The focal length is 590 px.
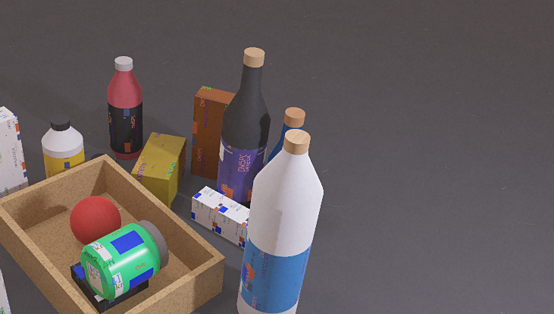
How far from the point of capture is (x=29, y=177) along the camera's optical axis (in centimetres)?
102.1

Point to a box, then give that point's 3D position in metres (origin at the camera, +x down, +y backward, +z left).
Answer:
(161, 166), at (0.016, -0.972, 0.192)

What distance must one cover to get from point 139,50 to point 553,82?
3.555ft

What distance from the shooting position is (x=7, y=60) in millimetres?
1318

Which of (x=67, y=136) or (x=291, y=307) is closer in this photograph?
(x=291, y=307)

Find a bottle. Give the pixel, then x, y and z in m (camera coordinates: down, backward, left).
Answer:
(279, 235), at (0.096, -0.720, -0.003)

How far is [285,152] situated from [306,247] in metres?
0.143

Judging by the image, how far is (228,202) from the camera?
964mm

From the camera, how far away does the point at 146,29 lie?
152.1 centimetres

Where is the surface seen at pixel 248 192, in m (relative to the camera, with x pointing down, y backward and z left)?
(0.059, -0.975, 0.047)

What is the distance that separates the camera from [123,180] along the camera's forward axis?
37.35 inches

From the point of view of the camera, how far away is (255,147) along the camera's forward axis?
92.0 centimetres

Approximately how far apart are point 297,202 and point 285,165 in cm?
4.7

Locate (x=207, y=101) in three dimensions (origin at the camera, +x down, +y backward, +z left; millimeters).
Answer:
(-94, -983, 117)

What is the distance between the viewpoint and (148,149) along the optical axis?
1.004 meters

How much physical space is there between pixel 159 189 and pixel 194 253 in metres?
0.146

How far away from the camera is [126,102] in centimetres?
101.5

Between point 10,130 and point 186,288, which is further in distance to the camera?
point 10,130

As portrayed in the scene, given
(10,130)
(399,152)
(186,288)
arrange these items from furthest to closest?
(399,152), (10,130), (186,288)
